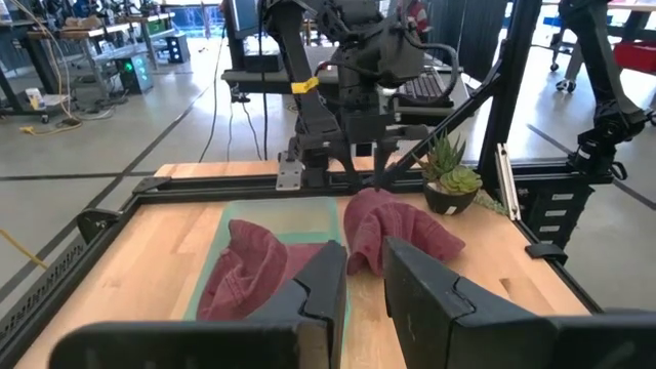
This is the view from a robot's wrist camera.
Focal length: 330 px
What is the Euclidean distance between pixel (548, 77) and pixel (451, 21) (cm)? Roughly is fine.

194

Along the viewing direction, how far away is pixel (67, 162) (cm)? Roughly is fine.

275

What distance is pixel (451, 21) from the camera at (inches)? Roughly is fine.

151

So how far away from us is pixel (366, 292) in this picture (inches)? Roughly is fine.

19

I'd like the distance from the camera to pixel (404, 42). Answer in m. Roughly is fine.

0.38

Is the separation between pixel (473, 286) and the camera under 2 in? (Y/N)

N

